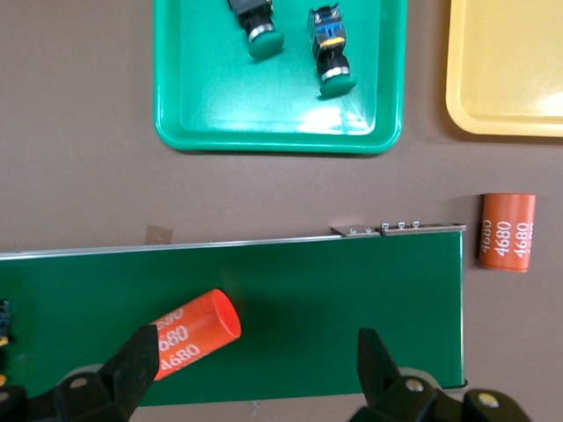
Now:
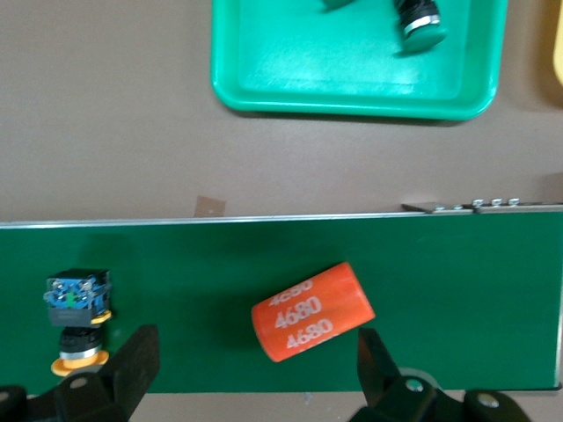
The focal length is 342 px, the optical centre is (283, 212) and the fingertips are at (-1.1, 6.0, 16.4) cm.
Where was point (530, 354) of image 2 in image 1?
[439, 356]
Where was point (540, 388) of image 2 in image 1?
[448, 386]
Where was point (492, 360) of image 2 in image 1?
[405, 362]
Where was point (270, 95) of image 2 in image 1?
[209, 135]
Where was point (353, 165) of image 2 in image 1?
[285, 194]
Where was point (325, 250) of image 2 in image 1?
[251, 271]
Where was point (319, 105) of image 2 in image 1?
[252, 144]
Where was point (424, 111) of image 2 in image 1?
[343, 146]
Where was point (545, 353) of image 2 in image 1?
[451, 354]
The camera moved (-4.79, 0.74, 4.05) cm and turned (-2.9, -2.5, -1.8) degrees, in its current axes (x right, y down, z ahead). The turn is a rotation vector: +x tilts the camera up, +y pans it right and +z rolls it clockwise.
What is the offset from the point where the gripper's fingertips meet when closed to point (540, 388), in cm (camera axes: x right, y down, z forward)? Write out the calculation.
In image 1: (448, 386)
Lens distortion: small
With the camera's turn undone = (448, 386) rotated by (2.9, 2.5, 1.8) degrees = (457, 373)
Parallax in x = 457 - 540 = -83 px
Pixels from centre = 457 - 283 = 174 px
Depth = (focal length * move right - pixels from centre * move ahead) / parallax = (342 * (-4.79) - 174 * 4.05) / (-83) = (-1638.18 - 704.7) / (-83) = -2342.88 / (-83) = 28.2 cm
Right of the camera: about 21.4 cm
Down from the camera: about 14.7 cm
Offset = (right, down, depth) - fingertips = (21.4, 14.7, 28.2) - (-1.1, 6.0, 16.4) = (22.5, 8.7, 11.8) cm
Between the fingers? no
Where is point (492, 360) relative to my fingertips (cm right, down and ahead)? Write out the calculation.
In image 1: (405, 362)
Lens distortion: small
With the camera's turn undone = (405, 362) rotated by (2.9, 2.5, 1.8) degrees = (415, 348)
Parallax in x = 415 - 492 = -77 px
Pixels from centre = 415 - 283 = 132 px
Depth = (focal length * move right - pixels from centre * move ahead) / parallax = (342 * (-4.79) - 132 * 4.05) / (-77) = (-1638.18 - 534.6) / (-77) = -2172.78 / (-77) = 28.2 cm
Right of the camera: about 17.4 cm
Down from the camera: about 12.4 cm
Offset = (right, down, depth) - fingertips = (17.4, 12.4, 28.2) - (-1.1, 6.0, 16.4) = (18.5, 6.4, 11.8) cm
Between the fingers? no
